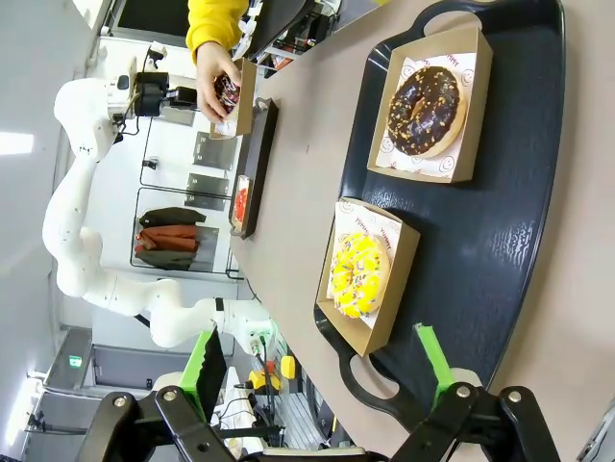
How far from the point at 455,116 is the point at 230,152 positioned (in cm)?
421.4

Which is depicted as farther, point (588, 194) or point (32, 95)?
point (32, 95)

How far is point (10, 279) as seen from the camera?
7.673ft

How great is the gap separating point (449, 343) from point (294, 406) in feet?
2.412

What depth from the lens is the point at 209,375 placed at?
0.113m

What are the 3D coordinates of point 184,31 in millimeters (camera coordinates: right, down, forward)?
(-1552, -2607, 3664)

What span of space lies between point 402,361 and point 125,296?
2.819 feet

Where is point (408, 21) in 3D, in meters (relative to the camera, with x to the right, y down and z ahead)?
(0.133, -0.287, 0.387)

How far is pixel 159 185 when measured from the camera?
3.972m

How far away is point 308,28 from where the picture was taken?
2804mm

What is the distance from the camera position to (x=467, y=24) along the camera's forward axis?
0.280m

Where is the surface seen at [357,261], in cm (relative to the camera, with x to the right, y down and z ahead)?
(5.3, 2.4, 37.3)

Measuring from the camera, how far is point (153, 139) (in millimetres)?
3822

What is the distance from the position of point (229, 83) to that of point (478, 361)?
0.555 meters

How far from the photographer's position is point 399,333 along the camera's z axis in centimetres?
34.2

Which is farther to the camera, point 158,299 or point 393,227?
point 158,299

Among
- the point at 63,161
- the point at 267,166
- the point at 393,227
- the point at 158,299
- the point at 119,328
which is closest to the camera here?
the point at 393,227

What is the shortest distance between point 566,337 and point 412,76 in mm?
276

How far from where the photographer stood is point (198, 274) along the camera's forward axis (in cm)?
438.4

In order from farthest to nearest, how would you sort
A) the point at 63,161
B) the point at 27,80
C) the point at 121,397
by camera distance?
the point at 63,161 > the point at 27,80 > the point at 121,397

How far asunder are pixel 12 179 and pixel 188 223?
7.368 ft

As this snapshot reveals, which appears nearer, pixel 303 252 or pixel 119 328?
pixel 303 252

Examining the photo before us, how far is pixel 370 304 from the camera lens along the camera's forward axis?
1.144ft
